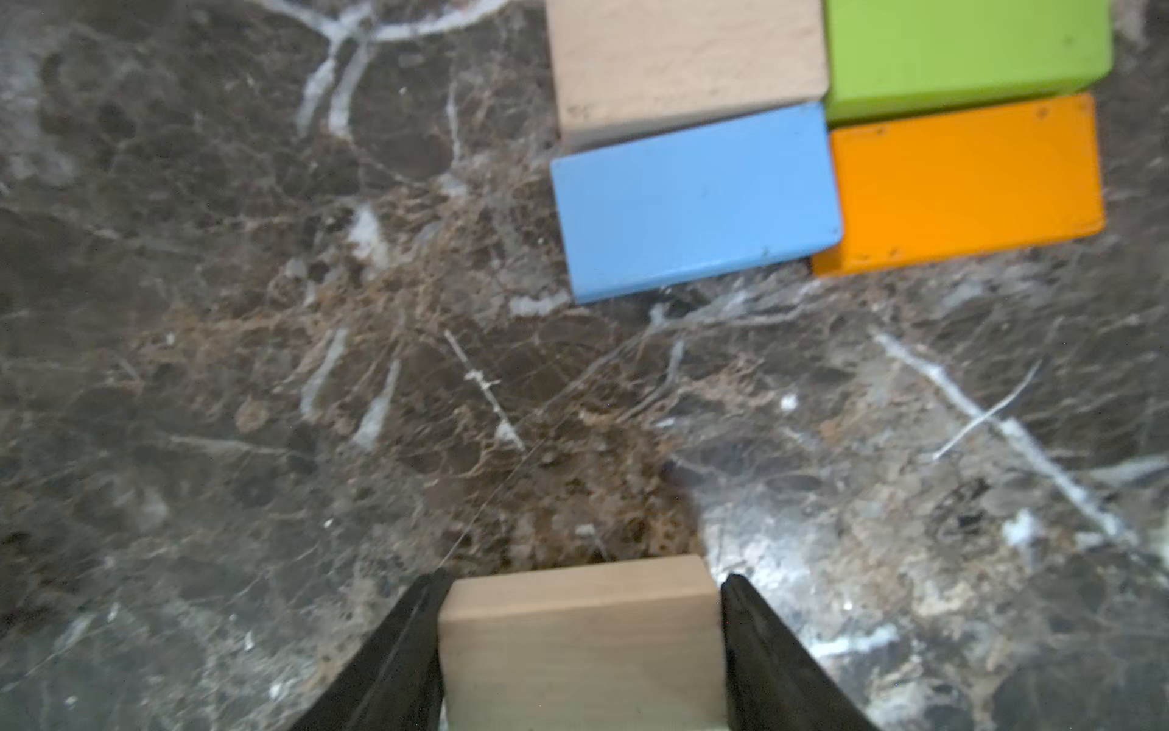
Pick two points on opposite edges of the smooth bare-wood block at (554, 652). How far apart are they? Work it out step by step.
True size ~ 5.7 cm
Edge pixels: (440, 661), (723, 641)
Size in pixels = sqrt((723 - 440)**2 + (661 - 641)**2) = 284 px
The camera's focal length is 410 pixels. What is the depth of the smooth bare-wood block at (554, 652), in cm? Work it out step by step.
Distance = focal length * true size / size in pixels = 410 * 5.7 / 284 = 8.2 cm
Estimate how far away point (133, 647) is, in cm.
10.9
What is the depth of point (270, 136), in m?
0.104
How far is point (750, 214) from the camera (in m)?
0.089
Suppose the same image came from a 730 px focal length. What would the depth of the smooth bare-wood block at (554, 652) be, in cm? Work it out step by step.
Distance = focal length * true size / size in pixels = 730 * 5.7 / 284 = 14.7 cm
